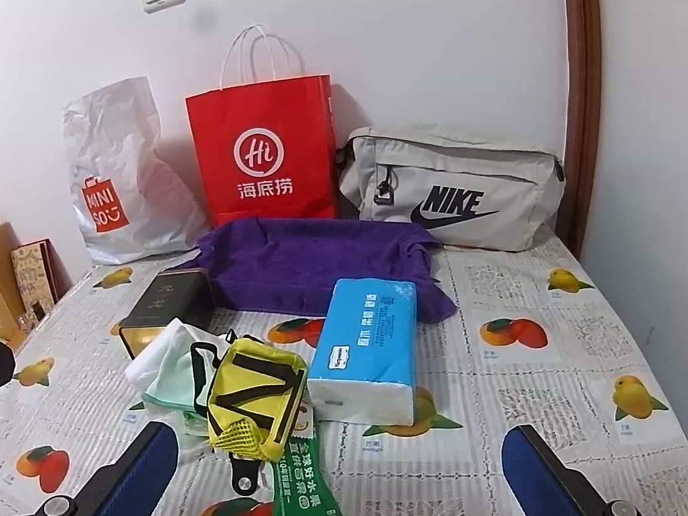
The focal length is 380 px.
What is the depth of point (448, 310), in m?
0.459
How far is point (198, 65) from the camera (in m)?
0.591
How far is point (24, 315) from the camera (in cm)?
73.0
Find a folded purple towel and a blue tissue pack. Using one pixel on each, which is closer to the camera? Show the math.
Folded purple towel: pixel (314, 260), depth ≈ 58.4 cm
Blue tissue pack: pixel (368, 350), depth ≈ 33.0 cm
Comparison: 33.0 < 58.4
Closer: blue tissue pack
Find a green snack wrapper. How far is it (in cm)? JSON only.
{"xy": [308, 506], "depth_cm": 27.0}
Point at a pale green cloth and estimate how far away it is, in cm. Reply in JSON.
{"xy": [171, 384], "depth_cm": 32.4}
